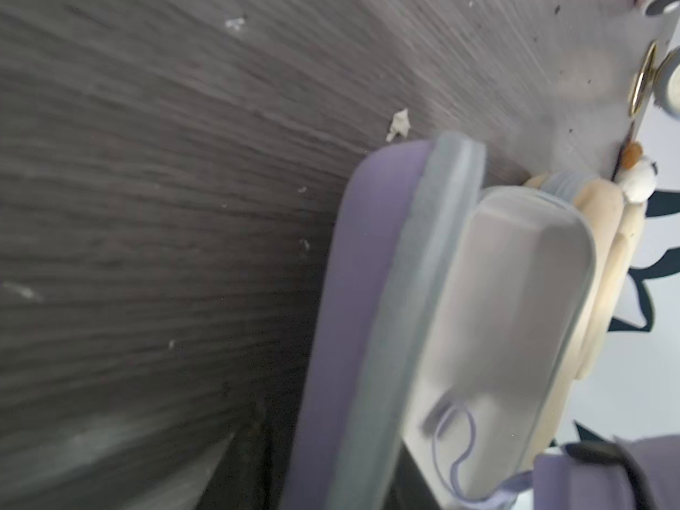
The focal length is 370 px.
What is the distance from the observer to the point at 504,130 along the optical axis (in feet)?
0.57

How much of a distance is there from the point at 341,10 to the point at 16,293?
0.08 m

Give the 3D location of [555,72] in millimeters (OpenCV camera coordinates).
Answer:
(116, -94, 201)

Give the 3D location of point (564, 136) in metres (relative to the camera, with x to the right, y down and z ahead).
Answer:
(0.151, -0.076, 0.256)

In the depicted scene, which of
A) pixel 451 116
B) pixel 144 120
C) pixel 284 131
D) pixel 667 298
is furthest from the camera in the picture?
pixel 667 298

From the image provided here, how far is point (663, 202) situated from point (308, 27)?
2.283 ft

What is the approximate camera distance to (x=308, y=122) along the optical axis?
8.4 centimetres

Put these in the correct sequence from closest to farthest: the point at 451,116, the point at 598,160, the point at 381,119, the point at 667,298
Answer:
the point at 381,119 → the point at 451,116 → the point at 598,160 → the point at 667,298

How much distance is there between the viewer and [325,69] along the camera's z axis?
8.2 cm

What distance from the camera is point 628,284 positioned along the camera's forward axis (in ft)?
1.97

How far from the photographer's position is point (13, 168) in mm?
48

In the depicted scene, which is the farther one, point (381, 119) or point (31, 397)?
point (381, 119)

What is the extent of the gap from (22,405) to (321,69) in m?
0.08

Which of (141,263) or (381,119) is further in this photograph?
(381,119)

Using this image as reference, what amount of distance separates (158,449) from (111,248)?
4.9cm

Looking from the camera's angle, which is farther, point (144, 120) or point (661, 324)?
point (661, 324)

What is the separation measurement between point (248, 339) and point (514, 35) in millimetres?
151

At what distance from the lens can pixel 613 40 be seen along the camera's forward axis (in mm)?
272

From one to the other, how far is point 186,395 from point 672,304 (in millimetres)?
700

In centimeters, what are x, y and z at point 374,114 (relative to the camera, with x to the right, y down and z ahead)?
(0.9, -3.7, 10.0)

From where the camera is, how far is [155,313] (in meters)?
0.07

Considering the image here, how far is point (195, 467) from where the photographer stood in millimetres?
96

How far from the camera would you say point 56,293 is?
5.7cm
